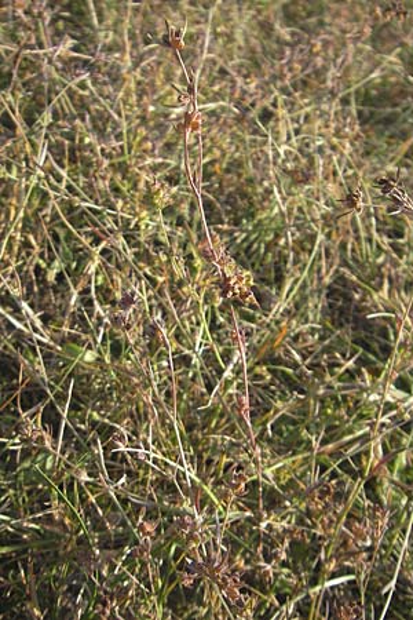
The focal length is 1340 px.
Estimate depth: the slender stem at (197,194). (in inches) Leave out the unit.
19.4
